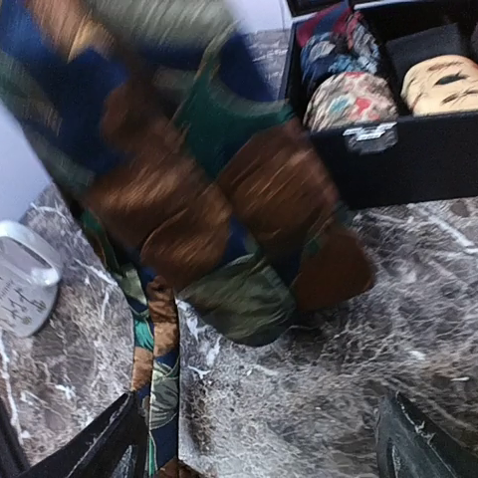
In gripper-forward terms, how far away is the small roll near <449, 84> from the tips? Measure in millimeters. 152 millimeters.
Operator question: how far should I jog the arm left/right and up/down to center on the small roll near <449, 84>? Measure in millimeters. Right by 126 millimeters, then up by 100 millimeters.
